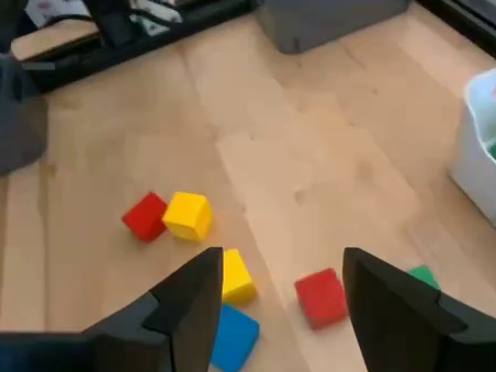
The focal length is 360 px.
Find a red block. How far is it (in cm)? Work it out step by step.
Position in the image: (319, 286)
Opposite edges: (313, 275), (332, 323)
Span in pixels = sqrt((332 - 313)^2 + (323 - 275)^2) = 52 px
True span: about 3.4 cm
Depth = focal length * true span / span in pixels = 360 * 3.4 / 52 = 23.5 cm
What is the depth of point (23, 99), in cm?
41.0
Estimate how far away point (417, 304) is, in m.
0.07
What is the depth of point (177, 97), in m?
0.43
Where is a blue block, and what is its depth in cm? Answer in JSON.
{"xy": [239, 328], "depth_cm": 24.5}
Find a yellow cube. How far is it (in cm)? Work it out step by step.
Position in the image: (188, 213)
Opposite edges: (180, 238), (195, 194)
Span in pixels = sqrt((195 - 180)^2 + (238 - 194)^2) = 46 px
True span: about 4.0 cm
Depth = focal length * true span / span in pixels = 360 * 4.0 / 46 = 31.3 cm
